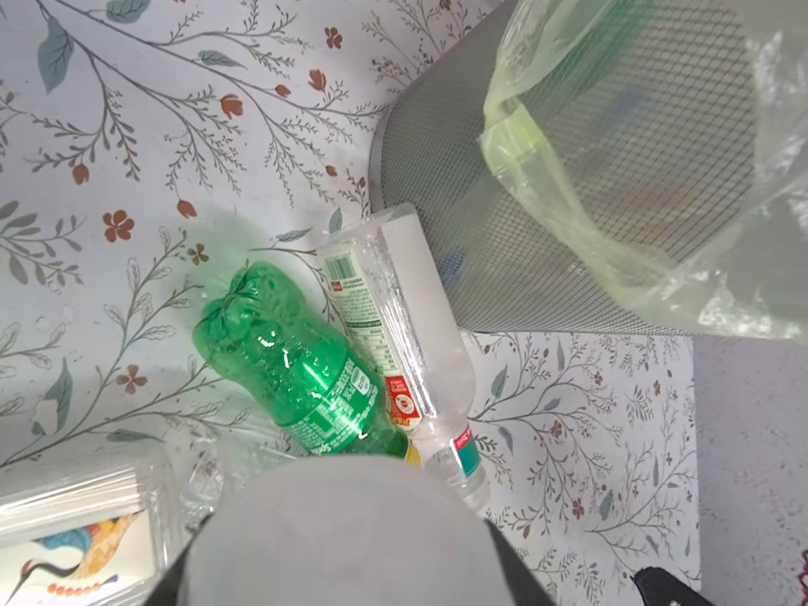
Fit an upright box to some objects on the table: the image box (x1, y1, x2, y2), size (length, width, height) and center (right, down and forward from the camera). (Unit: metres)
1. green plastic bottle: [193, 263, 408, 458], [0.137, 0.052, 0.062], [-0.061, 0.045, 0.269] m

